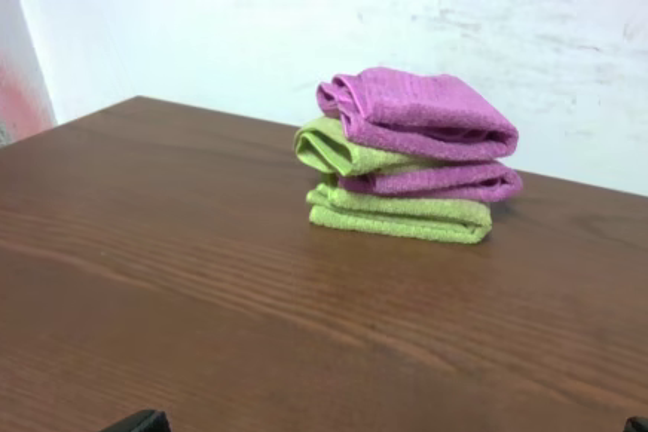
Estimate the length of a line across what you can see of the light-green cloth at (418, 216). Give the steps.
Real span ~ 16.4 cm
Edge pixels: (306, 198), (490, 229)
Span in pixels = sqrt((490 - 306)**2 + (229 - 198)**2) = 187 px
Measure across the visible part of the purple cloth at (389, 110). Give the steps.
Real span ~ 16.2 cm
Edge pixels: (318, 102), (513, 125)
Span in pixels = sqrt((513 - 318)**2 + (125 - 102)**2) = 196 px
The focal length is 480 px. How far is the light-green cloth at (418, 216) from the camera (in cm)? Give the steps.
Distance = focal length * real span / span in pixels = 480 * 16.4 / 187 = 42.1 cm
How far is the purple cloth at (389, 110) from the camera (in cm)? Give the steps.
Distance = focal length * real span / span in pixels = 480 * 16.2 / 196 = 39.7 cm
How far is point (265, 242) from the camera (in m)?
0.41
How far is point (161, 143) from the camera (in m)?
0.56
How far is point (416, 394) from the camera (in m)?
0.29
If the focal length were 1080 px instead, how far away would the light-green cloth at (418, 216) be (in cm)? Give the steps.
Distance = focal length * real span / span in pixels = 1080 * 16.4 / 187 = 94.7 cm
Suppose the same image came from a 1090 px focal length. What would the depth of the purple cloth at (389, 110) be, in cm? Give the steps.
Distance = focal length * real span / span in pixels = 1090 * 16.2 / 196 = 90.1 cm
